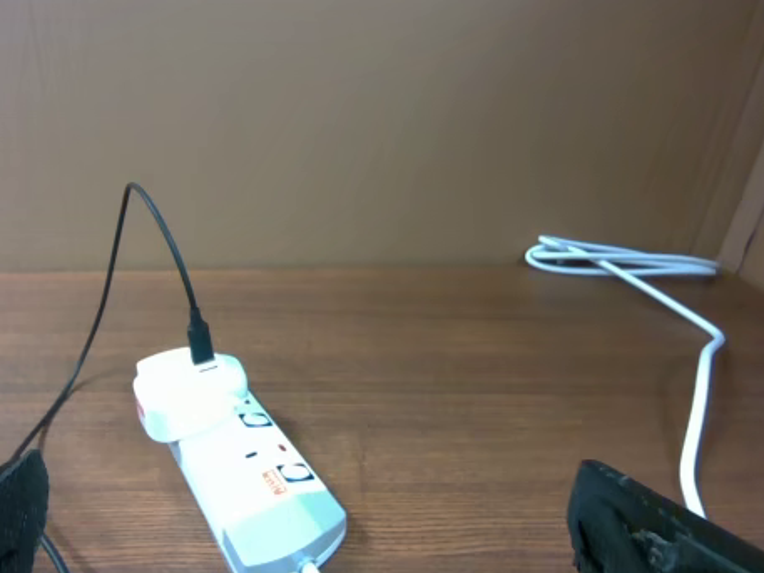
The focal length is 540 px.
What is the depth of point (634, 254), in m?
0.626
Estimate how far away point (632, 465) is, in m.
0.356
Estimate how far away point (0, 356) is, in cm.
46.7
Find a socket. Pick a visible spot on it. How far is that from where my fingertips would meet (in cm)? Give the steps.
Where the fingertips would meet: at (307, 484), depth: about 9.5 cm
Socket: at (256, 478), depth: about 31.1 cm
Ahead = object depth - fingertip depth = 31.1 - 9.5 = 21.6 cm
Right of the fingertips: about -3.0 cm
Down from the fingertips: about 7.6 cm
Distance = sqrt(ahead^2 + right^2 + down^2) = sqrt(21.6^2 + (-3.0)^2 + 7.6^2) = 23.1 cm
